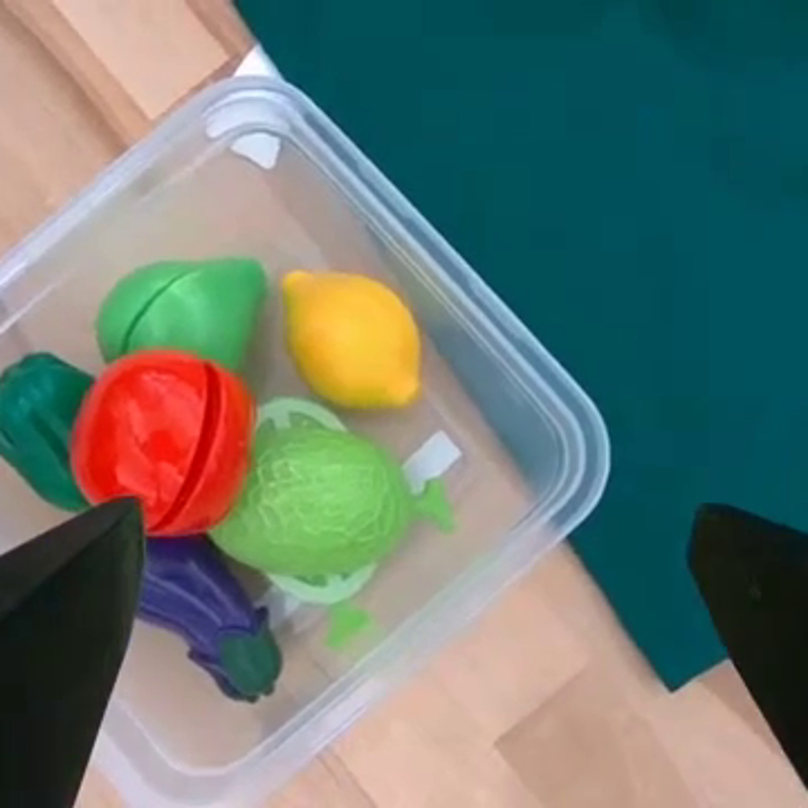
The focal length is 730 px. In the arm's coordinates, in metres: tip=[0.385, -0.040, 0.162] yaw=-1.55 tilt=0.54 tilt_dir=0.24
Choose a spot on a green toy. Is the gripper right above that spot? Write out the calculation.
Green toy: at (182, 304)
Where the gripper would land: (431, 530)
Gap right in the picture ≈ -0.077 m
Gap up in the picture ≈ 0.072 m
Picture right, in the arm's axes = (cos(yaw), sin(yaw)) = (cos(-1.55), sin(-1.55)) = (0.021, -1.000)
Picture up, in the arm's axes = (-sin(yaw), cos(yaw)) = (1.000, 0.021)
Move = gap right * picture right + gap up * picture up = -0.077 * (0.021, -1.000) + 0.072 * (1.000, 0.021) = (0.070, 0.079) m
New position = tip + move = (0.385, -0.040) + (0.070, 0.079) = (0.455, 0.039) m
Distance to move = sqrt(0.070^2 + 0.079^2) = 0.106 m
Lined up (within 0.02 m)? 0.106 >= 0.02, so no
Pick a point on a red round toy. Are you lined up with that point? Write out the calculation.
Red round toy: at (167, 411)
Where the gripper would land: (431, 530)
Gap right in the picture ≈ -0.068 m
Gap up in the picture ≈ 0.032 m
Picture right, in the arm's axes = (cos(yaw), sin(yaw)) = (cos(-1.55), sin(-1.55)) = (0.021, -1.000)
Picture up, in the arm's axes = (-sin(yaw), cos(yaw)) = (1.000, 0.021)
Move = gap right * picture right + gap up * picture up = -0.068 * (0.021, -1.000) + 0.032 * (1.000, 0.021) = (0.031, 0.069) m
New position = tip + move = (0.385, -0.040) + (0.031, 0.069) = (0.416, 0.029) m
Distance to move = sqrt(0.031^2 + 0.069^2) = 0.076 m
Lined up (within 0.02 m)? 0.076 >= 0.02, so no
